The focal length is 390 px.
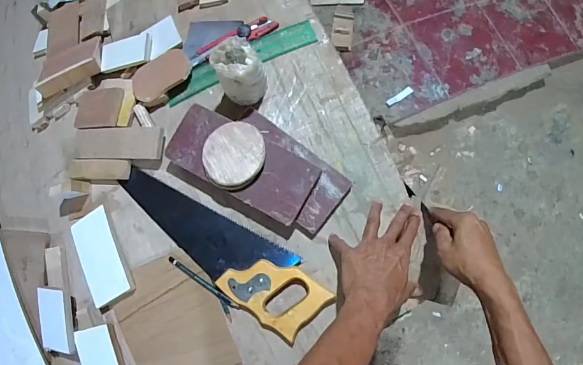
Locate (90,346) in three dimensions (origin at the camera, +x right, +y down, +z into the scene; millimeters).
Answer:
(-346, 238, 546)

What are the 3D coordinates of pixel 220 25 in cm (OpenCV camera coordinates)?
(-13.3, -27.5, 64.2)

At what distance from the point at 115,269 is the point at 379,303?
408mm

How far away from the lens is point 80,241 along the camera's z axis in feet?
1.915

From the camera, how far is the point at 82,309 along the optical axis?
57.9 centimetres

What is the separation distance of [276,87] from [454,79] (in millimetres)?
813

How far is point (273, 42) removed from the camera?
625 mm

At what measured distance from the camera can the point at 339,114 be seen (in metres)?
0.593

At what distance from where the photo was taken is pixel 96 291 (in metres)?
0.566

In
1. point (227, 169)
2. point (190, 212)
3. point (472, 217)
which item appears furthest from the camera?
point (190, 212)

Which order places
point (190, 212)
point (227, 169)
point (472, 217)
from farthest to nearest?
point (190, 212) > point (227, 169) > point (472, 217)

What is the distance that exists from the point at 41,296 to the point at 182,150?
356mm

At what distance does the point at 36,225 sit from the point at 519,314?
76.4 cm

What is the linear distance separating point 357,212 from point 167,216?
0.293 metres

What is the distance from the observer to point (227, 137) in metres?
0.548

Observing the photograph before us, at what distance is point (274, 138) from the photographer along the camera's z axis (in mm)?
569

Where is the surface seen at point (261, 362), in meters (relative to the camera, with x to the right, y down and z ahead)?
(-0.054, 0.262, 0.543)

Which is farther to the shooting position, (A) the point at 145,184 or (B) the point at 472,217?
(A) the point at 145,184

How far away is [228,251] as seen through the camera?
0.568 meters

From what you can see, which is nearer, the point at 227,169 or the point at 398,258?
the point at 398,258

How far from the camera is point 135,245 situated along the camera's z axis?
1.934 feet

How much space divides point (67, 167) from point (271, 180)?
1.272 ft
